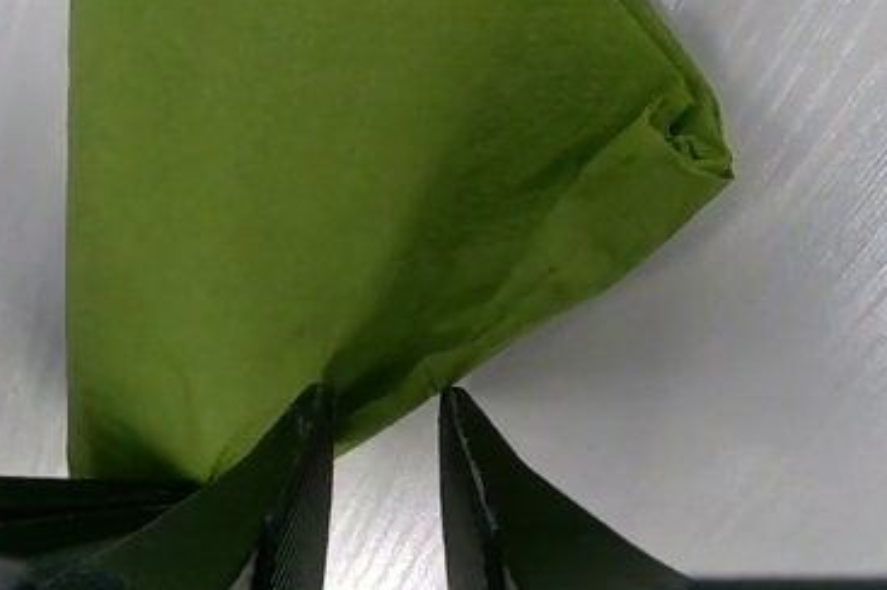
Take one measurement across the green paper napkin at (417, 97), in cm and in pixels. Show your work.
Real span ≈ 9.7 cm
Edges: (71, 97), (711, 97)
Apparent span = 711 - 71 = 640 px
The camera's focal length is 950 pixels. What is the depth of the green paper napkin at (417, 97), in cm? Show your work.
Depth = focal length * real span / apparent span = 950 * 9.7 / 640 = 14.4 cm
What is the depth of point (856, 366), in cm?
13.3
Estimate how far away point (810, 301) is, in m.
0.132
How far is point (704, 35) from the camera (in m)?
0.125
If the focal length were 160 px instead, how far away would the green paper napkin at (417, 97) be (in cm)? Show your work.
Depth = focal length * real span / apparent span = 160 * 9.7 / 640 = 2.4 cm
